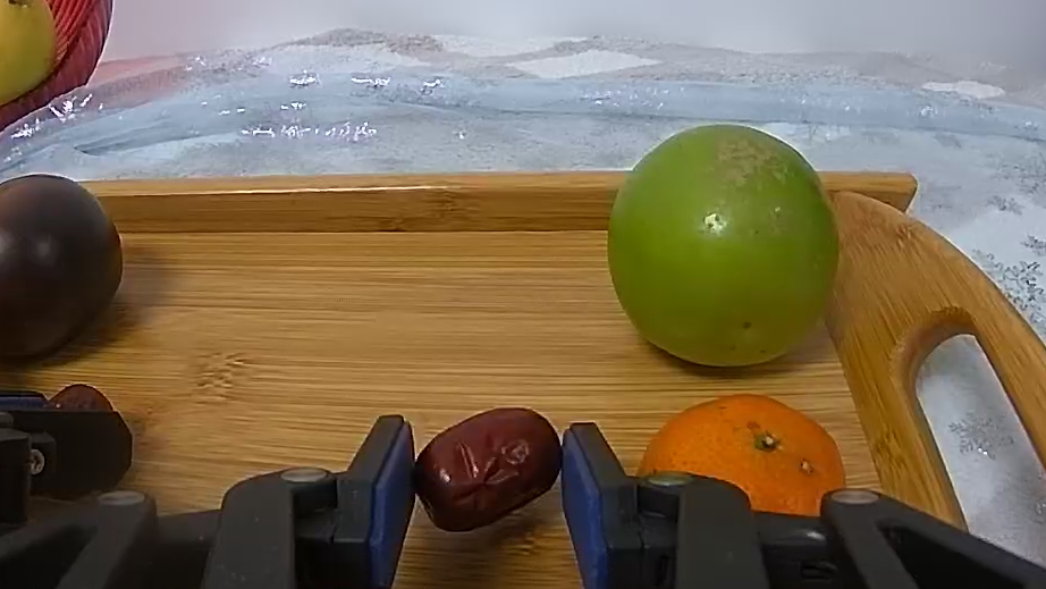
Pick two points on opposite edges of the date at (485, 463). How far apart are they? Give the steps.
Actual size ≈ 1.8 cm
Edge pixels: (463, 421), (511, 511)
Size in pixels = √((511 - 463)² + (511 - 421)²) = 102 px
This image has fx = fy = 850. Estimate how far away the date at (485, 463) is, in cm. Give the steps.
Distance = focal length · actual size / size in pixels = 850 · 1.8 / 102 = 15.0 cm
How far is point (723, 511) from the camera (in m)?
0.09
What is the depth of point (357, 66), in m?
0.52
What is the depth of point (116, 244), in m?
0.24
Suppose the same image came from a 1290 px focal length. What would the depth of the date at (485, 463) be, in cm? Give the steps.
Distance = focal length · actual size / size in pixels = 1290 · 1.8 / 102 = 22.8 cm
